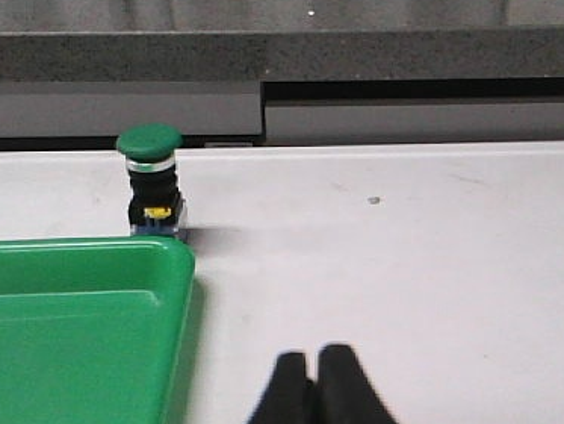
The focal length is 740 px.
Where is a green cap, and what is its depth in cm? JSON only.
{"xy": [151, 143], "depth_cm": 43.1}
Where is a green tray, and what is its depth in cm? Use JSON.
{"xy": [3, 370], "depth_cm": 37.2}
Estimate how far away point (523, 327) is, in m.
0.398
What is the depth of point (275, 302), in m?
0.421
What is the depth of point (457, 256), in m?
0.458
